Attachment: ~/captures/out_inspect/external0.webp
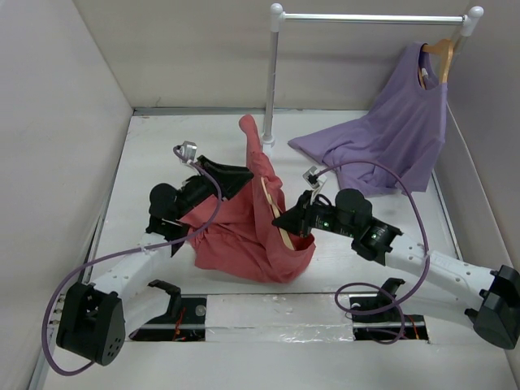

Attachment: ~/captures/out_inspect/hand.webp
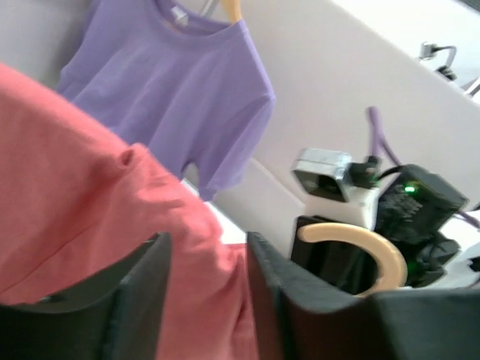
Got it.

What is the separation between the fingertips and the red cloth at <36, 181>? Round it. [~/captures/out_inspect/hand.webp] I'd put it at 10 centimeters.
